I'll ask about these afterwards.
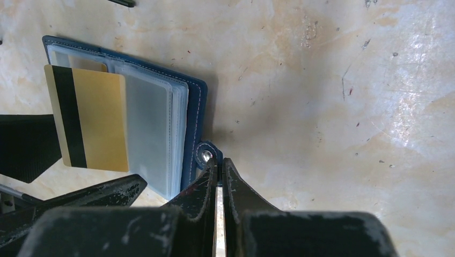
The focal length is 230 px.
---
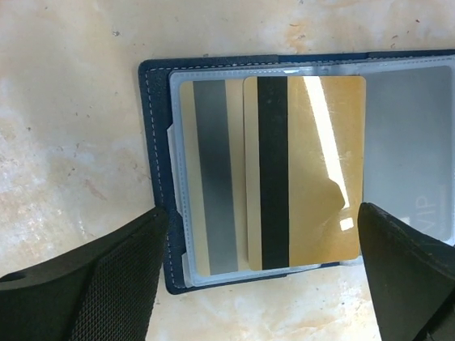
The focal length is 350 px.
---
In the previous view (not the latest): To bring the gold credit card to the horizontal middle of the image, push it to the right.
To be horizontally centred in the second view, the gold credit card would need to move left.
